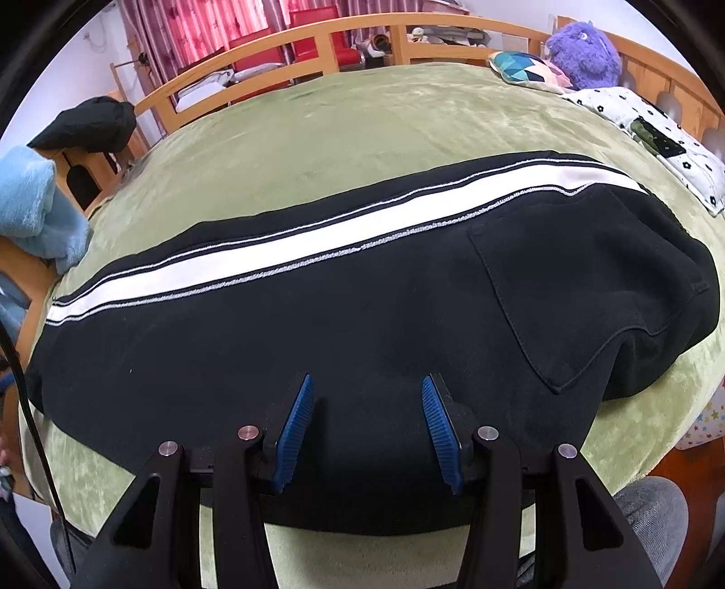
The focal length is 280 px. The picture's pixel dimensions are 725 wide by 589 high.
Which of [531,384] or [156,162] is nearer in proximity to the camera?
[531,384]

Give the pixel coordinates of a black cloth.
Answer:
(91, 123)

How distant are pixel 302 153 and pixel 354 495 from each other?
45.2cm

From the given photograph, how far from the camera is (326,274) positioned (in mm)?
191

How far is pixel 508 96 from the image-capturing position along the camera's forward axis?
512 mm

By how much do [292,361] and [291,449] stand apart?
0.265 feet

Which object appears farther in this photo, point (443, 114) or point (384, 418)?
point (443, 114)

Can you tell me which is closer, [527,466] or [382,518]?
[527,466]

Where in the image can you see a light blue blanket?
(36, 204)

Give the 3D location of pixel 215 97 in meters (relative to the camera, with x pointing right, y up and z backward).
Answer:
(-0.579, 0.797, -0.706)

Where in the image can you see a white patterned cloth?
(653,132)

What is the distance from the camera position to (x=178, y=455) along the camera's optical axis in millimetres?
60

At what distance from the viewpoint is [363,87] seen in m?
0.610

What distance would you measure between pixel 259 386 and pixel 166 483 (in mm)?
102

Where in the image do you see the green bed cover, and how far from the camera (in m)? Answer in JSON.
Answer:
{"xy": [363, 123], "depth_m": 0.436}

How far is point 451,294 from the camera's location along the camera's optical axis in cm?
16.4

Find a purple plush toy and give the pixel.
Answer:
(585,45)

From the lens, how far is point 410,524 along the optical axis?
0.104 meters

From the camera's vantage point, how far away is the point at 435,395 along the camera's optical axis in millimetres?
104

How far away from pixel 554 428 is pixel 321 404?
0.123 metres

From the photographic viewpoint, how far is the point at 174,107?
671 millimetres

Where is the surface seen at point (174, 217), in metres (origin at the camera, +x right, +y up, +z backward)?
(-0.320, 0.150, -0.360)
